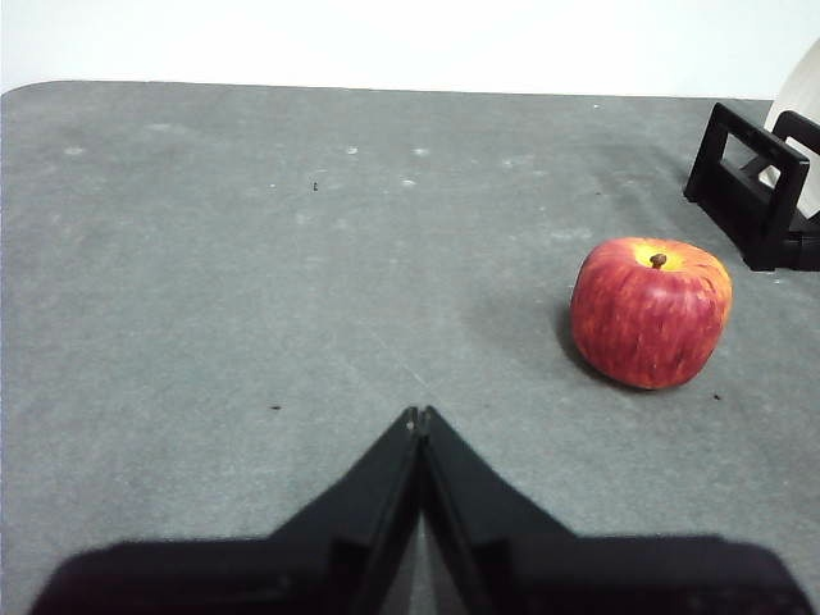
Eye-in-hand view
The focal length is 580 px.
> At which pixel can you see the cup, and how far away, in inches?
I don't see any cup in this image.
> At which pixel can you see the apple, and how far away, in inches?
x=651, y=313, 10.3 in
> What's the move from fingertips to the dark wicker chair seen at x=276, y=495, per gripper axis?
I can't see the dark wicker chair here.
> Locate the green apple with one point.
I can't see the green apple here.
